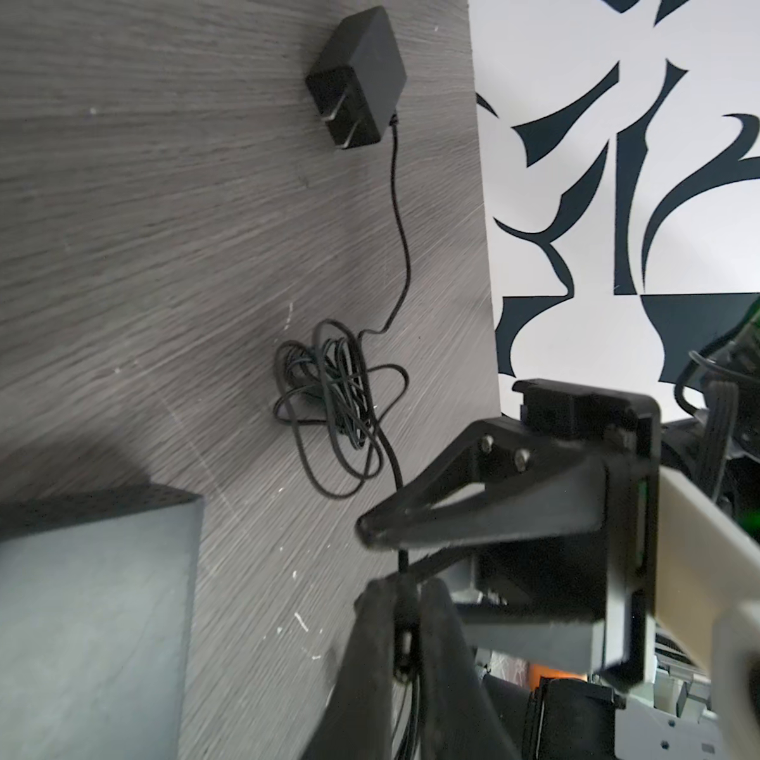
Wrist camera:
distance, fingertips to the black power adapter at <355, 80> (cm): 19.2
